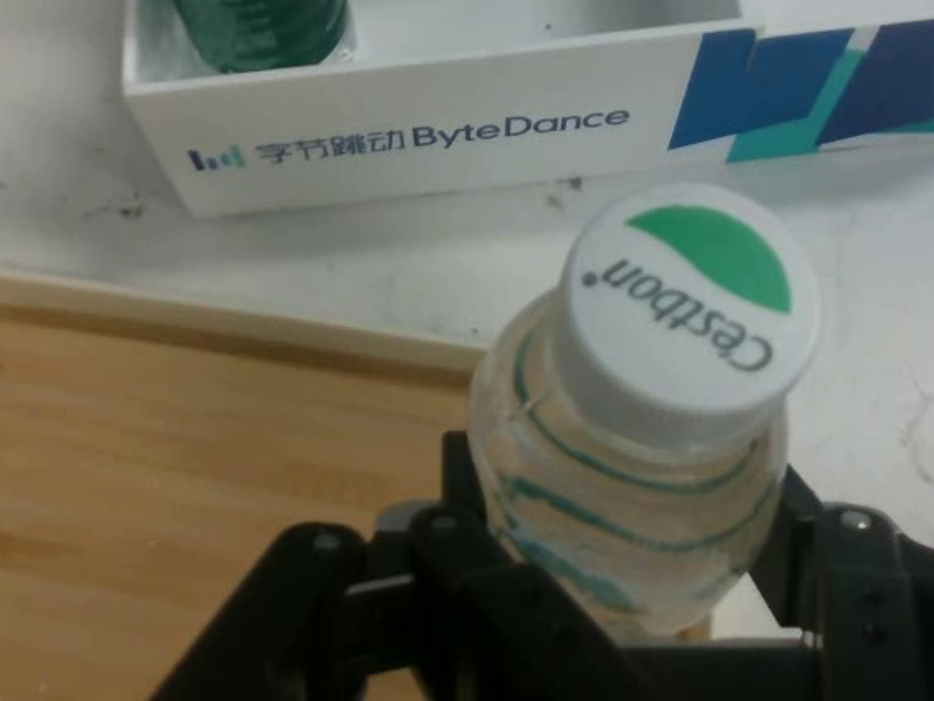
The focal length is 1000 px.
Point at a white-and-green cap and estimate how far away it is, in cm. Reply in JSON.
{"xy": [686, 312], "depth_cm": 12.2}
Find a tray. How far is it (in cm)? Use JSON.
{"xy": [115, 444], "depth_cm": 34.0}
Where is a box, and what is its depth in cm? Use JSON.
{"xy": [590, 38], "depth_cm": 30.8}
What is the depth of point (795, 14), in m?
0.311
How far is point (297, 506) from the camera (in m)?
0.328
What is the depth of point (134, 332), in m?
0.355
